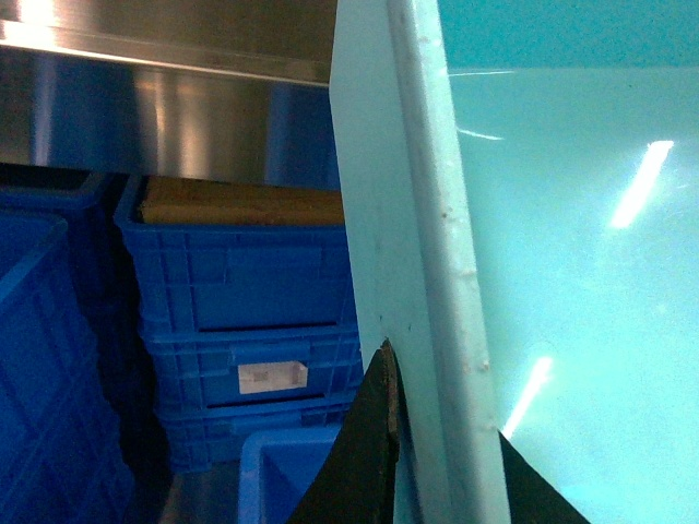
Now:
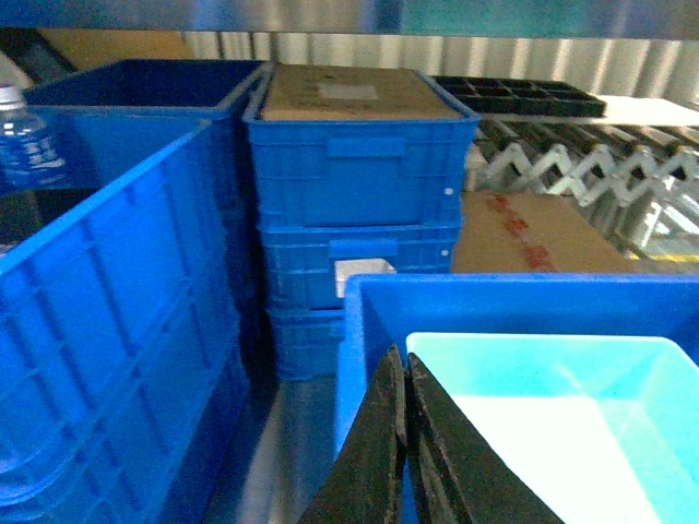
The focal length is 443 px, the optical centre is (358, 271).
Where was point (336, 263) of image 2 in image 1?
[239, 367]
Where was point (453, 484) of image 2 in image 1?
on the gripper
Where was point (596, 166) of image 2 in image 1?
hidden
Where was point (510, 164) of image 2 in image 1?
hidden
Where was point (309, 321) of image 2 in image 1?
[207, 420]
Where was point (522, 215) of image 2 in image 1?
hidden
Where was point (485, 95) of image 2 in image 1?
hidden
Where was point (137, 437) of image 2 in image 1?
out of view
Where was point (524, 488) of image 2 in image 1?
on the gripper
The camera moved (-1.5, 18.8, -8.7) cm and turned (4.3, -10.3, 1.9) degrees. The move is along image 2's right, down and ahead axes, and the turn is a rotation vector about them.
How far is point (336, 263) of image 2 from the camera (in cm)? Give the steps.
Match in image 1: (239, 367)
Lens distortion: small
With the camera's turn undone = (239, 367) rotated by (-4.3, 10.3, -1.9) degrees = (324, 402)
Disparity in y = 402 − 263 = 139 px
Pixels from centre = 402 − 271 = 131 px
Depth = (focal length × move down − pixels from centre × move ahead) / disparity = (443 × 18.8 − 131 × (-8.7)) / 139 = (8328.4 − (-1139.7)) / 139 = 9468.1 / 139 = 68.1 cm
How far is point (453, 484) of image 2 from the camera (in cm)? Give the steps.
Match in image 1: it moves with the camera, so can't triangulate
Depth ≈ 6.8 cm
